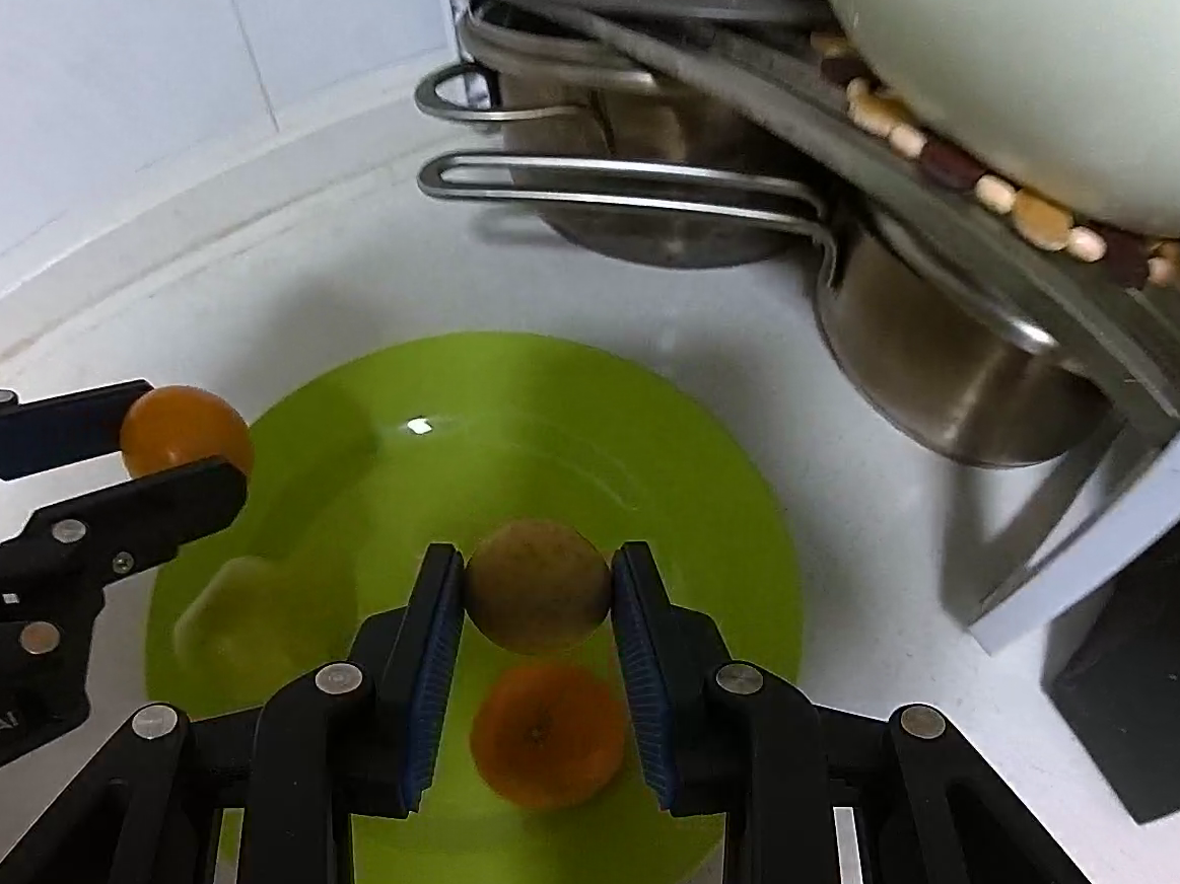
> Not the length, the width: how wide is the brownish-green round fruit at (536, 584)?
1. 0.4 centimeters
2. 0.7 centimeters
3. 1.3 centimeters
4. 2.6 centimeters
4. 2.6 centimeters
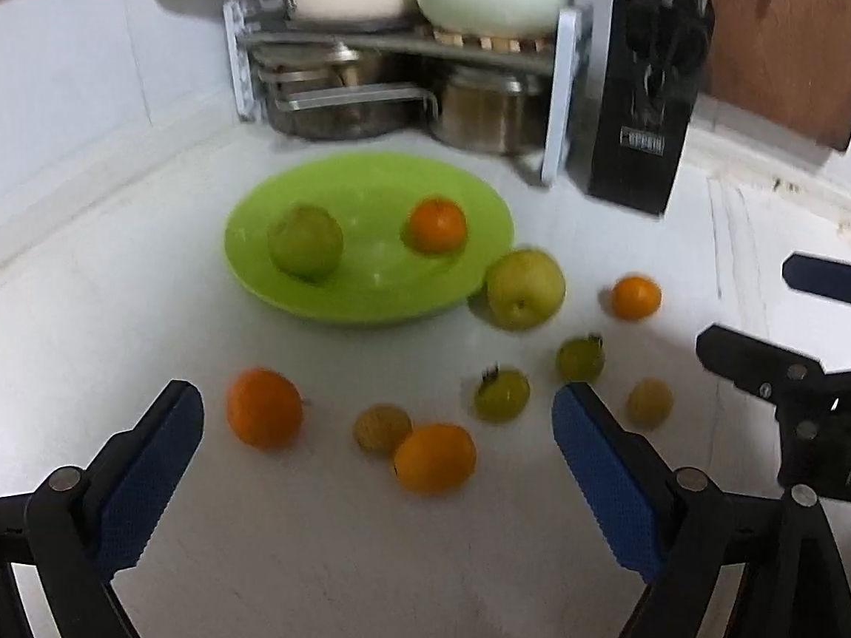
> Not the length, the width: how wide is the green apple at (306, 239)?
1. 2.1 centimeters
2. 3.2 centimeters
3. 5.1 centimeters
3. 5.1 centimeters
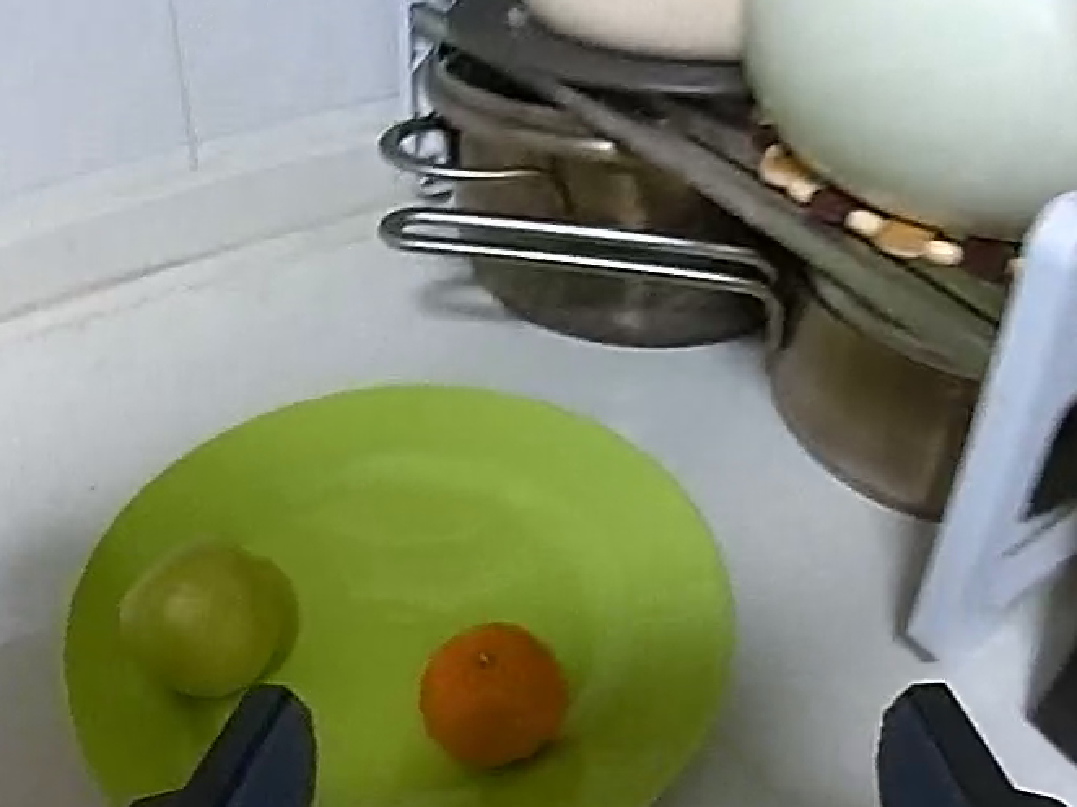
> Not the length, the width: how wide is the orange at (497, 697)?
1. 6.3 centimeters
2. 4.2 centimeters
2. 4.2 centimeters
